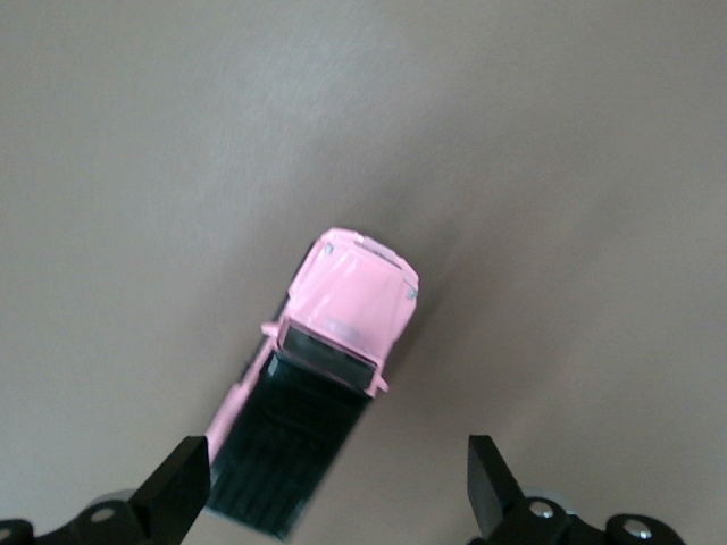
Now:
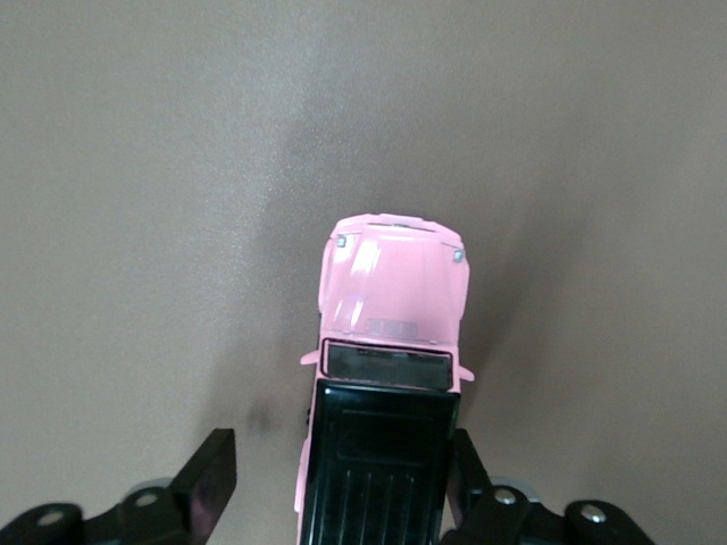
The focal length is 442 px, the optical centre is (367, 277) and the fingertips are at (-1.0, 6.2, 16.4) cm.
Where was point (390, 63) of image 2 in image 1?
[401, 107]
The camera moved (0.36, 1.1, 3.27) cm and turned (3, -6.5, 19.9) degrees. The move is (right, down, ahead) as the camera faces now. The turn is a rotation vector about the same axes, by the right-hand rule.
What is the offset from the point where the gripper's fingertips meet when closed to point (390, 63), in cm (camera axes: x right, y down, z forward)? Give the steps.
In image 1: (401, 107)
Lens distortion: small
With the camera's turn undone = (401, 107) rotated by (-3, 6.5, -19.9) degrees = (394, 122)
Parallax in y = 122 − 63 = 59 px
Pixels from centre = 122 − 277 = -155 px
Depth = (focal length × move down − pixels from centre × move ahead) ÷ parallax = (442 × 1.1 − (-155) × 3.27) ÷ 59 = (486.2 − (-506.85)) ÷ 59 = 993.05 ÷ 59 = 16.8 cm
Right of the camera = (x − centre x) × depth ÷ focal length = (390 − 367) × 16.8 ÷ 442 = 0.9 cm
Down from the camera = (y − centre y) × depth ÷ focal length = (63 − 277) × 16.8 ÷ 442 = -8.1 cm
From the fingertips = (right, down, depth) − fingertips = (0.9, -8.1, 16.8) − (-1.0, 6.2, 16.4) = (1.9, -14.3, 0.4) cm
Between the fingers? no
